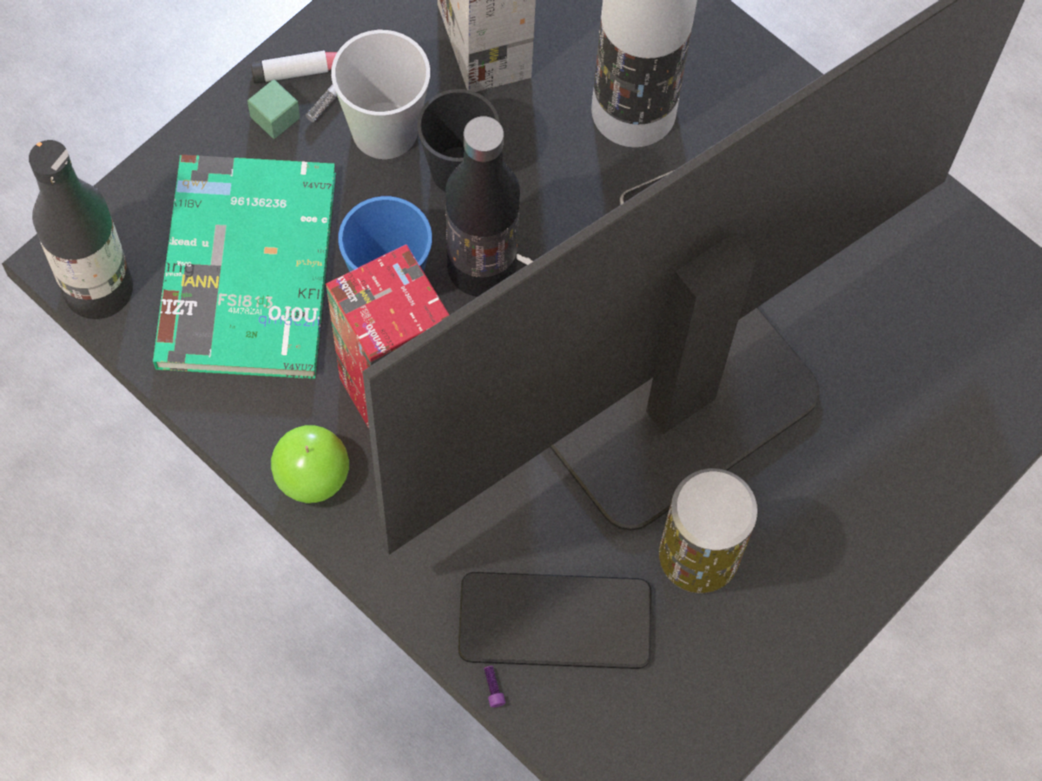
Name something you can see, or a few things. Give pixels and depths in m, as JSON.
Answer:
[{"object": "bolt", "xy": [493, 688], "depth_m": 1.667}, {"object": "can", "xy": [707, 530], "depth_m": 1.603}]

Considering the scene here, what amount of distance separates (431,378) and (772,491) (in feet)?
1.521

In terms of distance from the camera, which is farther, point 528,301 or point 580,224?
point 580,224

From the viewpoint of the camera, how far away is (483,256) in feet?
5.690

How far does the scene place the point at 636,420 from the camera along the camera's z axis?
175.7 centimetres

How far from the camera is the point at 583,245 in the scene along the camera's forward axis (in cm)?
135.5

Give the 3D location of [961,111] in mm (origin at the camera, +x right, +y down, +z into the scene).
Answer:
(344, -218, 1641)

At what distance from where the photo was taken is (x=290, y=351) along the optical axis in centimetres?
176.5

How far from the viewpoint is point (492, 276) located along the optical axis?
5.817ft

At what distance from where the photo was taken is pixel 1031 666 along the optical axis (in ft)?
8.558

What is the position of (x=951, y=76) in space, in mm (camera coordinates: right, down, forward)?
(318, -232, 1554)

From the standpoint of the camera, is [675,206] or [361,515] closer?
[675,206]

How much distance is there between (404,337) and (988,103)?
5.126 ft

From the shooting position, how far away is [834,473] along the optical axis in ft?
5.753

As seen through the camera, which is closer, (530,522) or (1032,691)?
(530,522)

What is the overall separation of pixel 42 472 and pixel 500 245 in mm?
1144

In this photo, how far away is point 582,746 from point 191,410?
1.414 feet

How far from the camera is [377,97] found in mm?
1867
